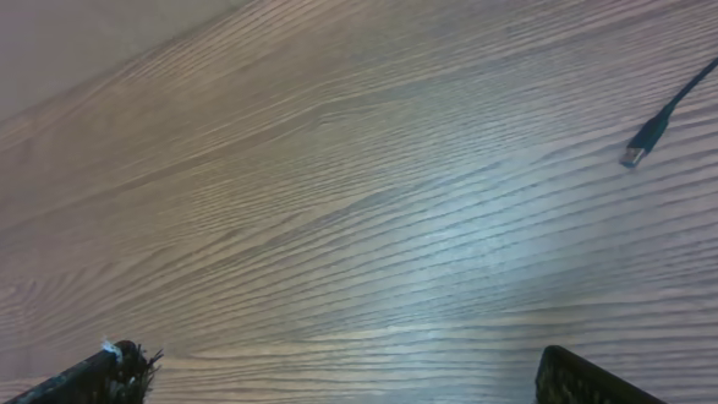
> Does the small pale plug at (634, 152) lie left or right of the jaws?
right
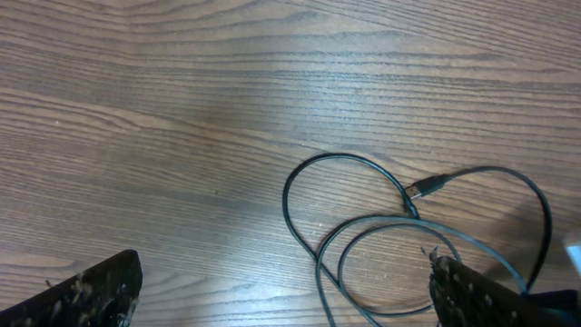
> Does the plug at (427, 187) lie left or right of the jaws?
right
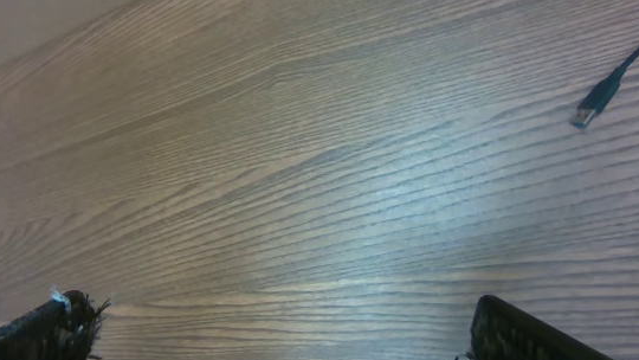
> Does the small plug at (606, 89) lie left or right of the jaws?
right
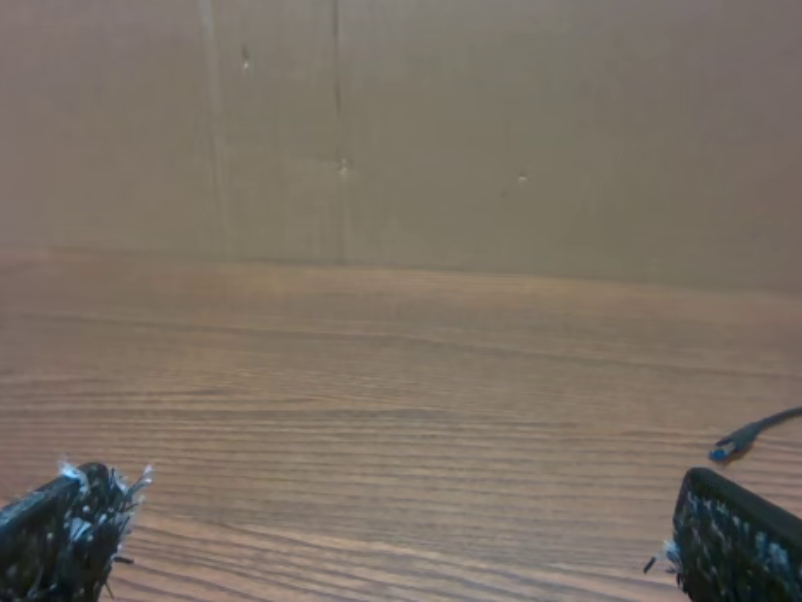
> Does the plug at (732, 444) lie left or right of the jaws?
right
